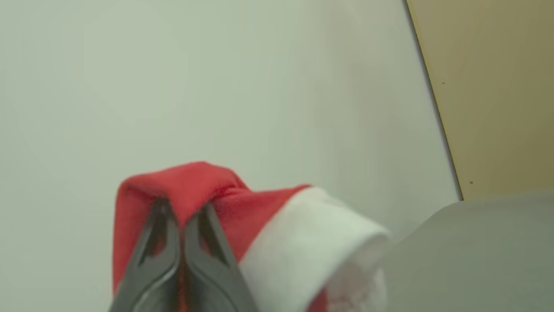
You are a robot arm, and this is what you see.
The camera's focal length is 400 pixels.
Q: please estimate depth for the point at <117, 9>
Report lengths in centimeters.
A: Maybe 71.8 cm.
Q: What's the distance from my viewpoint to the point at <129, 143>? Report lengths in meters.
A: It's 0.735 m away.
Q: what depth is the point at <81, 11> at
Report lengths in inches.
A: About 27.0 in.
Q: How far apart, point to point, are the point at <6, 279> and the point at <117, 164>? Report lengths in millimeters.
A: About 287 mm.
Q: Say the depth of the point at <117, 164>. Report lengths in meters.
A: The point at <117, 164> sits about 0.724 m away.
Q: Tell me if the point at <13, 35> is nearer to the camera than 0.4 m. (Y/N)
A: N
